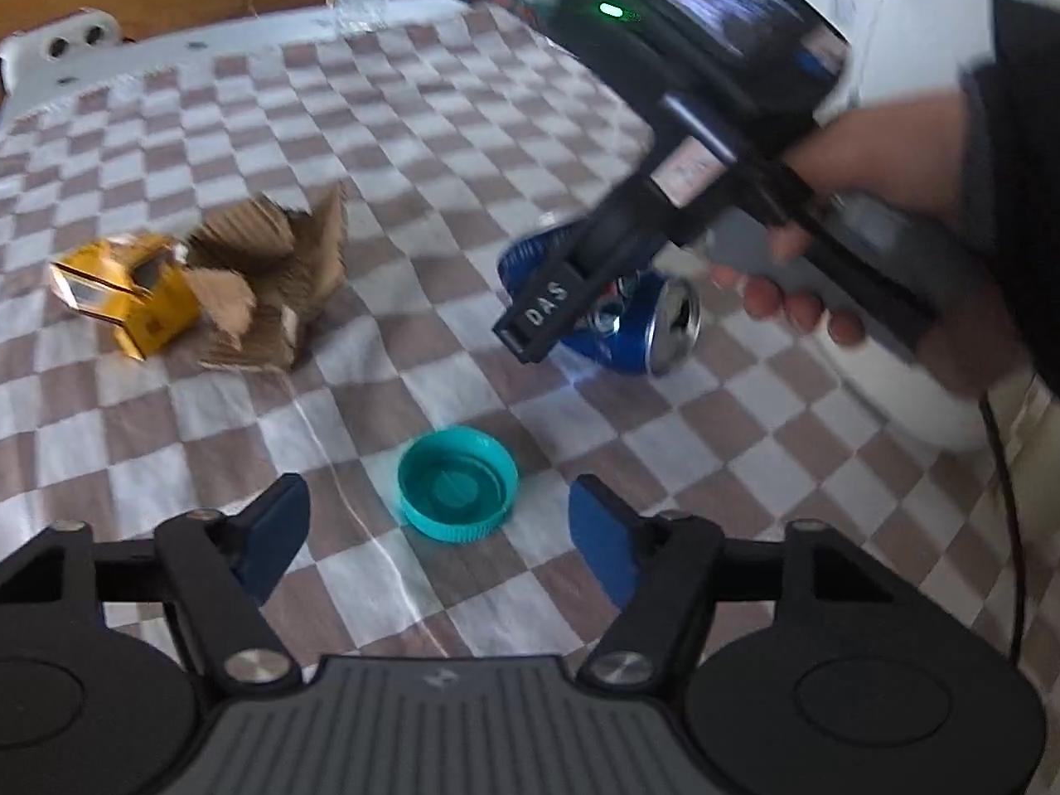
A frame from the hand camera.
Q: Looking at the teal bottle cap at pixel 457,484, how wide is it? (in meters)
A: roughly 0.050 m
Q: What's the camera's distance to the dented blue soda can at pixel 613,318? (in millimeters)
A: roughly 289 mm
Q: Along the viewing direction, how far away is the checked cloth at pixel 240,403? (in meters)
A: roughly 0.286 m
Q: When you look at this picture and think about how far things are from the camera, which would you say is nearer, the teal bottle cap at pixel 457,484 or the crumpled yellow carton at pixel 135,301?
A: the teal bottle cap
